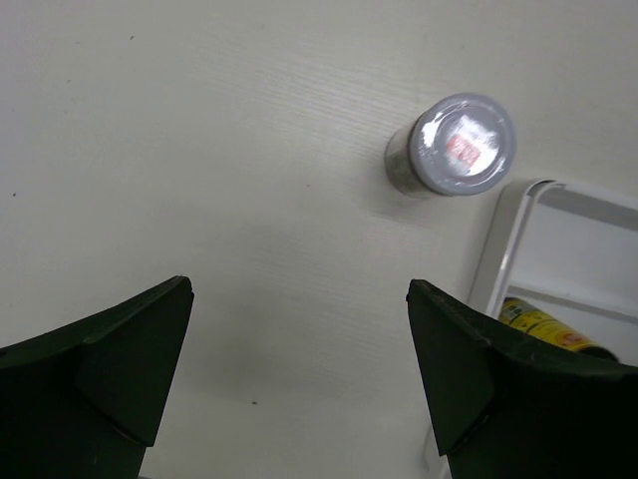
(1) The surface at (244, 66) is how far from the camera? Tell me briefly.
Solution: Close to 0.317 m.
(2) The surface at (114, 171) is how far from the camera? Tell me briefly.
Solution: Close to 0.325 m.
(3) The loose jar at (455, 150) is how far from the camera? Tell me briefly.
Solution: Close to 0.234 m.
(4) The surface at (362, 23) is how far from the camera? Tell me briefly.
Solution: Close to 0.315 m.
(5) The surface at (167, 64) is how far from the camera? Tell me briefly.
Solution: Close to 0.316 m.
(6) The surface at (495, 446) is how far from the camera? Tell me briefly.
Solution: Close to 0.078 m.
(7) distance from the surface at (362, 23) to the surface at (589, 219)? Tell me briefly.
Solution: It comes to 0.250 m.
